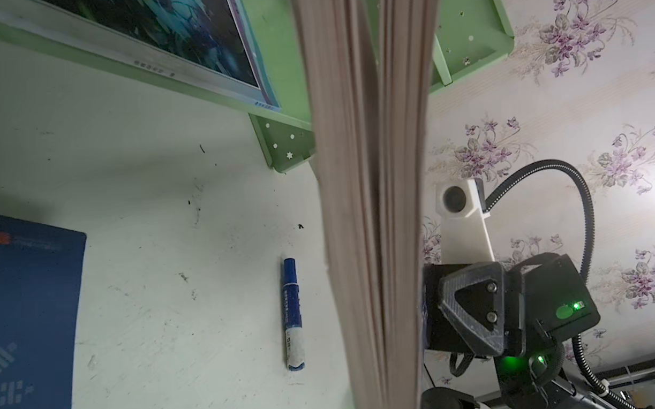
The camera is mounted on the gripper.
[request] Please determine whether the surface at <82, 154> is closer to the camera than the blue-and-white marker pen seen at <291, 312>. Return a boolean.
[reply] true
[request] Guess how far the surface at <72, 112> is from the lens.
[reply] approx. 13.0 in
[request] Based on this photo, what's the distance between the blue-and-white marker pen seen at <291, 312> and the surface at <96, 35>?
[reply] approx. 12.5 in
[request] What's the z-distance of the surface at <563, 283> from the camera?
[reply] approx. 11.9 in
